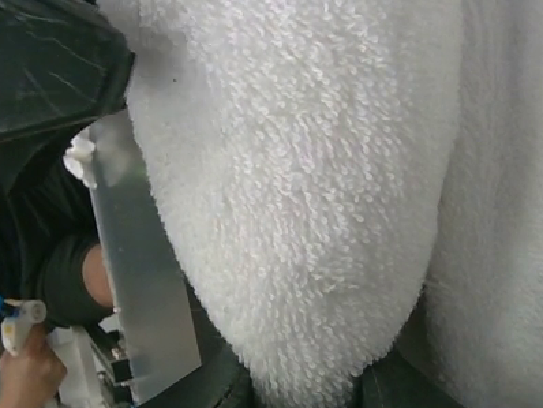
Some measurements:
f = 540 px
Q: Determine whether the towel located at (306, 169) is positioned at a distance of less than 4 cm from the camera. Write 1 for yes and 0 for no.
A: 0
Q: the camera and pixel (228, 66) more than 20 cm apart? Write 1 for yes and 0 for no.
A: 0
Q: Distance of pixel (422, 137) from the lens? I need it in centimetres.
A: 9.2
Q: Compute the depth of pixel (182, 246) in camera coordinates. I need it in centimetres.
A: 10.3
